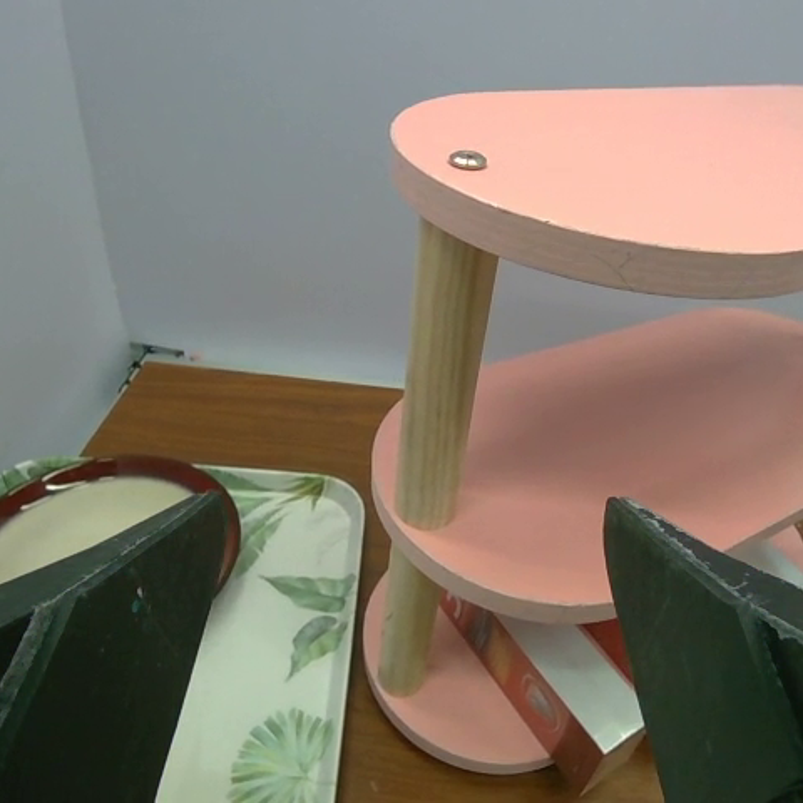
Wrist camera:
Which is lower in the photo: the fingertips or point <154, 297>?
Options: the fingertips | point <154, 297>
the fingertips
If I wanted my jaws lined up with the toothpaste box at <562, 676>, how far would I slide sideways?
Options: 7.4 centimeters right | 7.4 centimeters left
7.4 centimeters right
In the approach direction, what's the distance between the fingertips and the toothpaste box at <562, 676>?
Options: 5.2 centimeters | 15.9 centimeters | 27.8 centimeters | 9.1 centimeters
5.2 centimeters
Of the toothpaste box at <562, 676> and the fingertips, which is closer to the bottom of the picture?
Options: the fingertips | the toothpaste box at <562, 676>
the toothpaste box at <562, 676>
